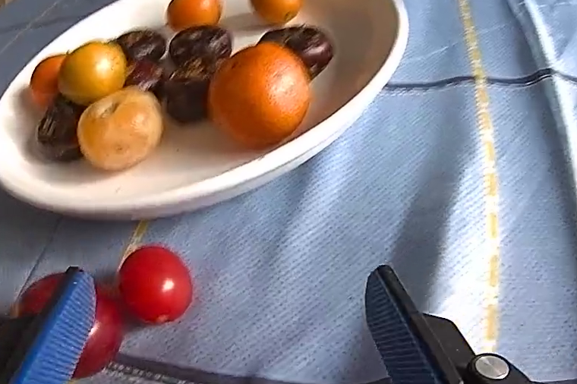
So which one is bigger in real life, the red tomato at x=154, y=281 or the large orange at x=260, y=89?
the large orange
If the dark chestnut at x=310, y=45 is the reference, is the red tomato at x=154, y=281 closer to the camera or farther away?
closer
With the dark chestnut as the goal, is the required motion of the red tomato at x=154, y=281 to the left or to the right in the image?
right
